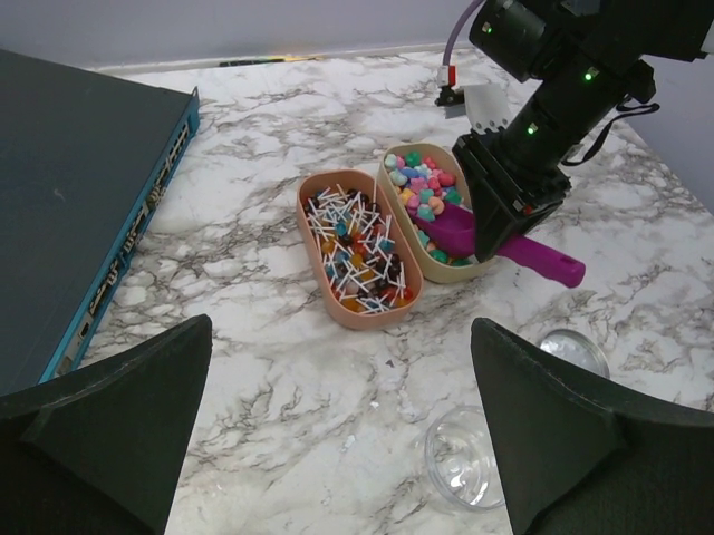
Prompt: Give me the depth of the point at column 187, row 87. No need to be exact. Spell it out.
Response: Sixty centimetres

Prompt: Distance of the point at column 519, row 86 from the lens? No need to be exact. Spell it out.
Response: Seventy-six centimetres

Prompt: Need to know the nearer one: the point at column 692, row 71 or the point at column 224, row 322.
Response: The point at column 224, row 322

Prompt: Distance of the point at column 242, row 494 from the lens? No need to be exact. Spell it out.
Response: Thirty-seven centimetres

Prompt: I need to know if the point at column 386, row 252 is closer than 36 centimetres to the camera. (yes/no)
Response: No

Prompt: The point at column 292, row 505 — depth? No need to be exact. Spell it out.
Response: Thirty-seven centimetres

